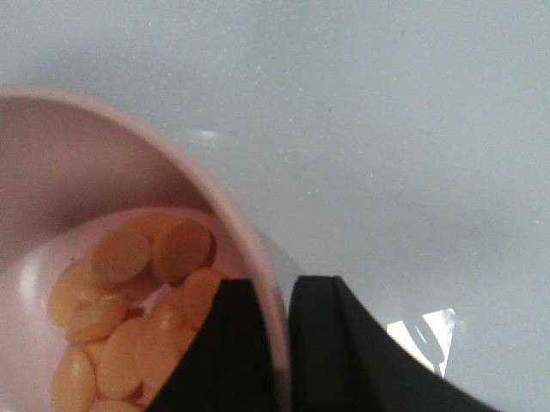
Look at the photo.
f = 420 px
Next: depth of the surface at 161,250 minus depth of the surface at 217,334. Measure in centimetres. Roughly is fine.
6
hey which is further back, the surface at 415,222 or the surface at 94,106
surface at 415,222
Compute the depth of the surface at 357,16 in camera coordinates. Measure in centimetres. Roughly is fine.
17
How much distance separates the camera from the surface at 176,268? Measure in centimetres. Roughly is fine.
15
Looking at this photo, what's the depth of the surface at 62,214? Measure in centimetres. Roughly is fine.
15
Please determine how far apart the surface at 176,268 and the surface at 357,16 are. Measure in centimetres. Roughly is fine.
12
